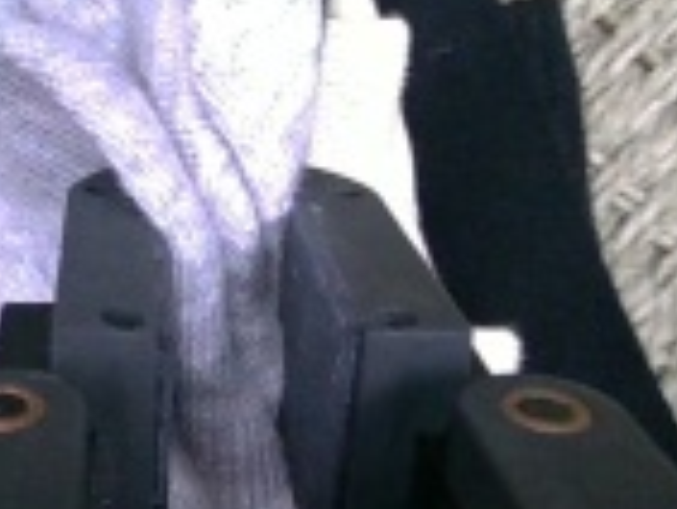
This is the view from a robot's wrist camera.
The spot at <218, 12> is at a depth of 10.1 centimeters.
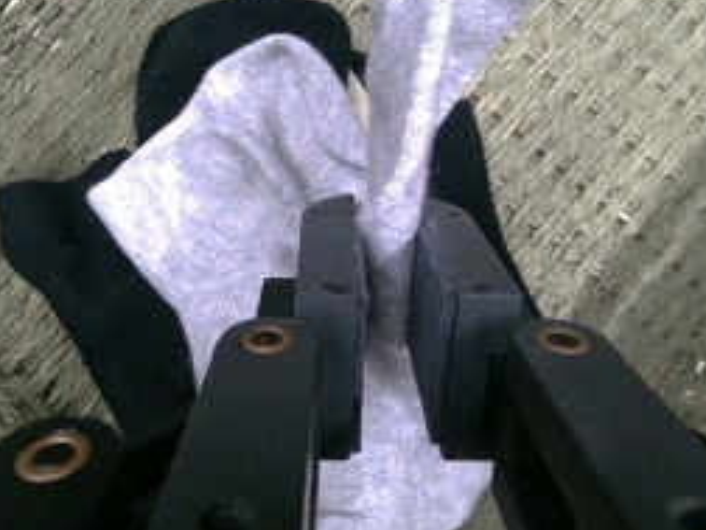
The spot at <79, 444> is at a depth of 6.2 centimeters.
